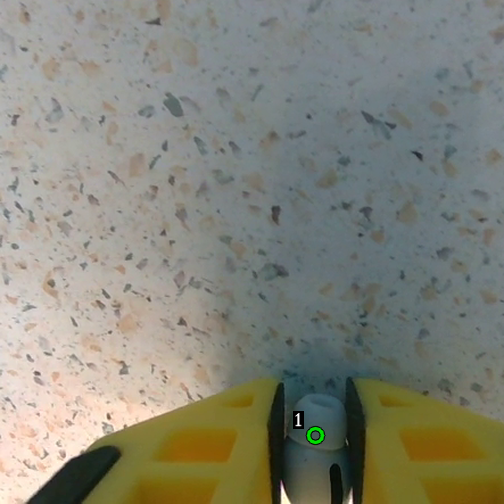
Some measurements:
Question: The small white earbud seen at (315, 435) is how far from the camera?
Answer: From the lens, the small white earbud seen at (315, 435) is about 8.3 centimeters away.

